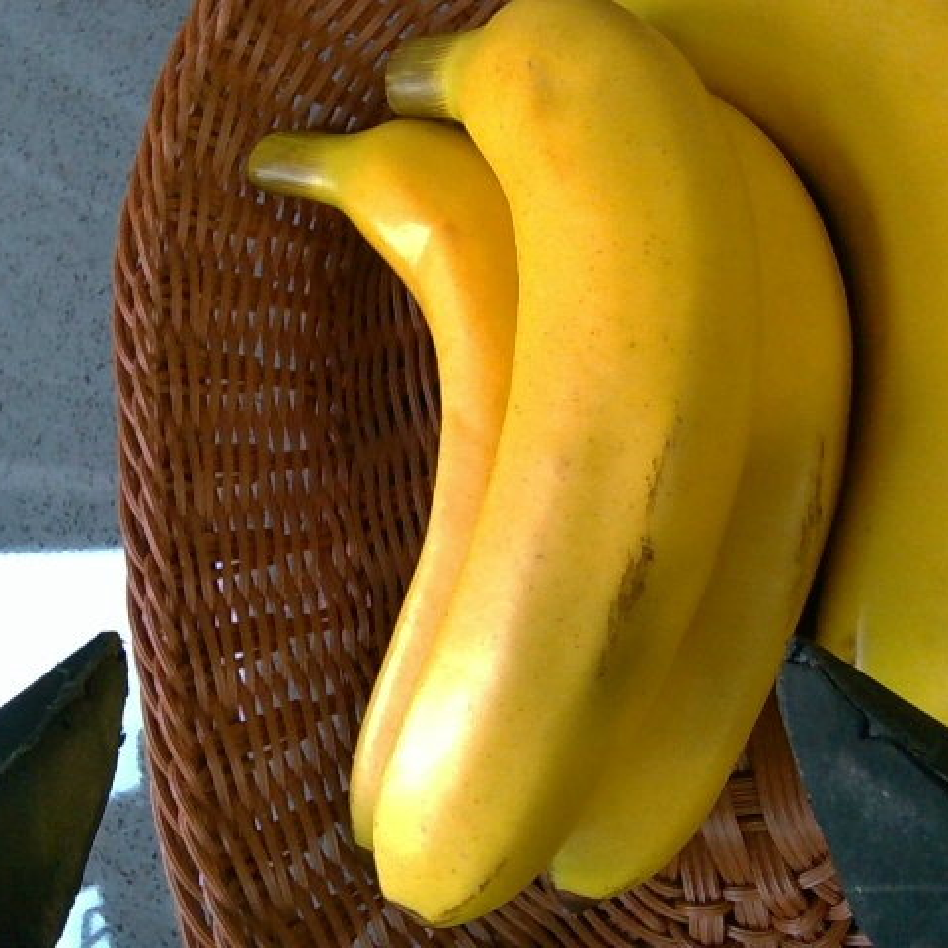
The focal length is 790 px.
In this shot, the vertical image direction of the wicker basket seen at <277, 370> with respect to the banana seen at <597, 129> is down.
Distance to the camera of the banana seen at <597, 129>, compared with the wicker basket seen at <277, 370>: closer.
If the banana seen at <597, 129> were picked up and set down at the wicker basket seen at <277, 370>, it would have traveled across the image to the left.
